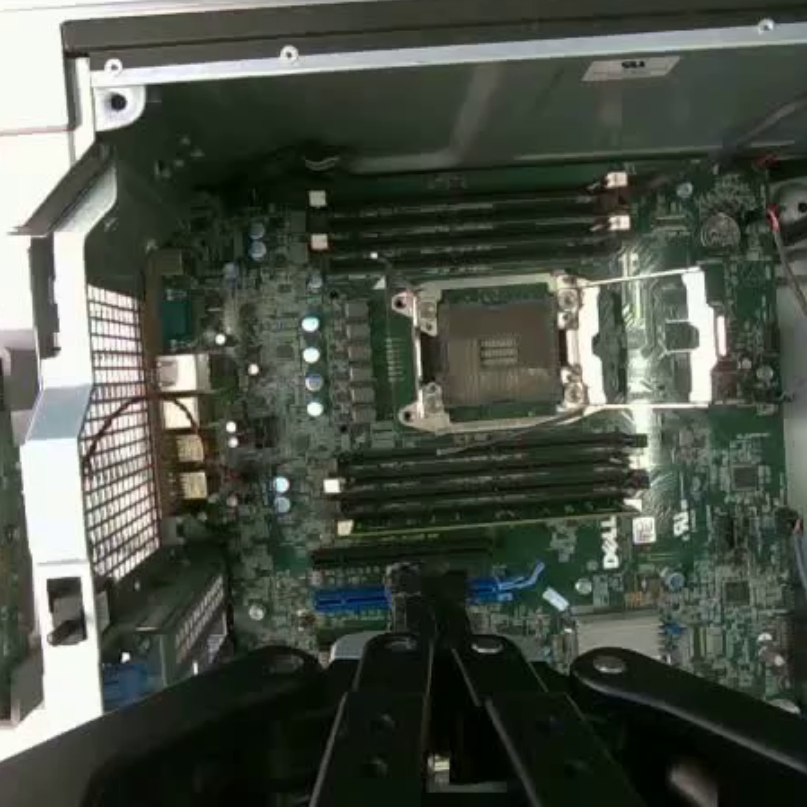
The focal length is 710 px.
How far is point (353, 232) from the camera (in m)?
0.343
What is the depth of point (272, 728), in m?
0.096
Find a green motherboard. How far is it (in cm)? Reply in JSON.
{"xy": [502, 376], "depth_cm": 35.0}
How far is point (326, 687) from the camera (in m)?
0.102
